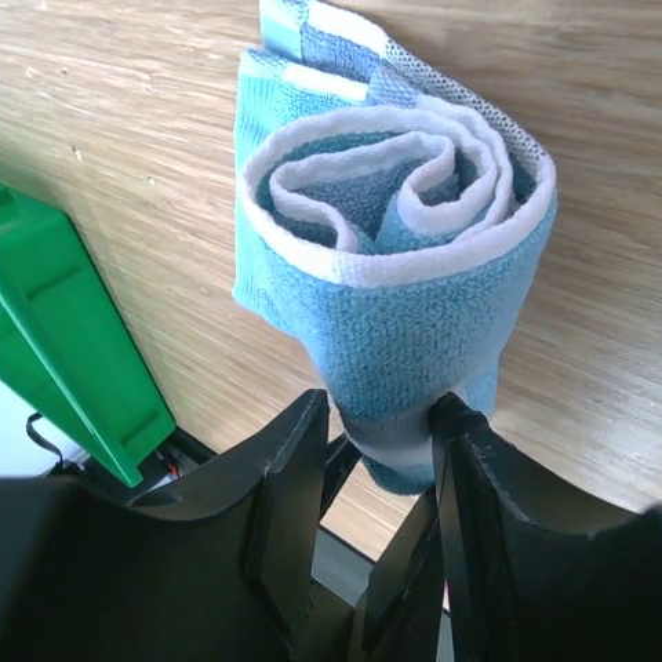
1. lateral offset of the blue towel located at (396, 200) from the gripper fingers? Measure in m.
0.004 metres to the right
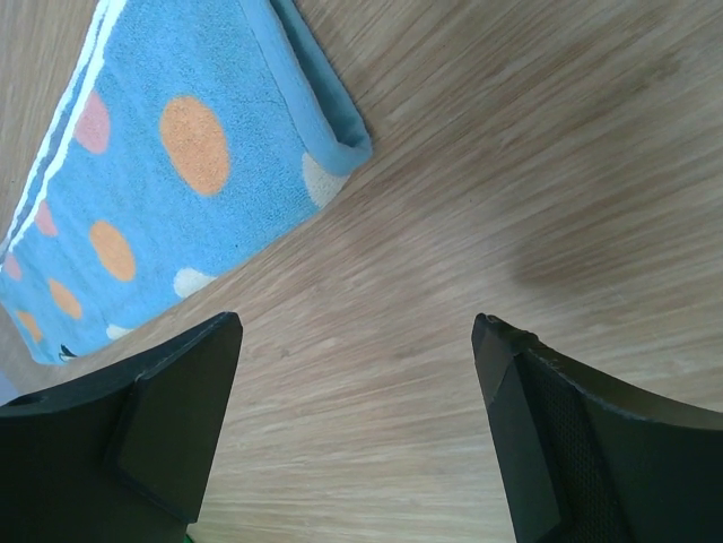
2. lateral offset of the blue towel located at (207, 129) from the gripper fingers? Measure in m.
0.067 metres to the left
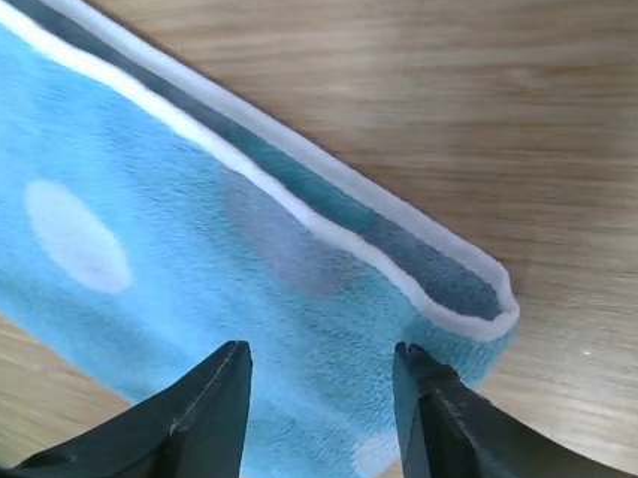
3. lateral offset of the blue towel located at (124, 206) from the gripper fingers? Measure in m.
0.059 metres to the left
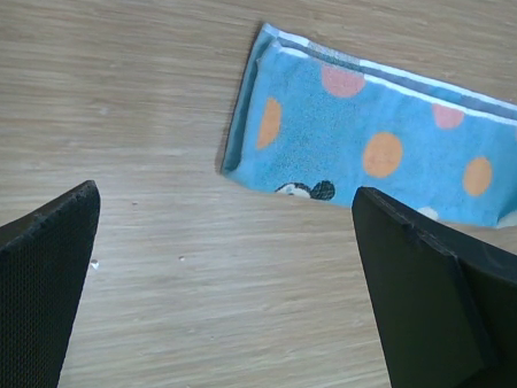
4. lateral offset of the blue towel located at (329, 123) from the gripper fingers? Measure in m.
0.081 metres to the right
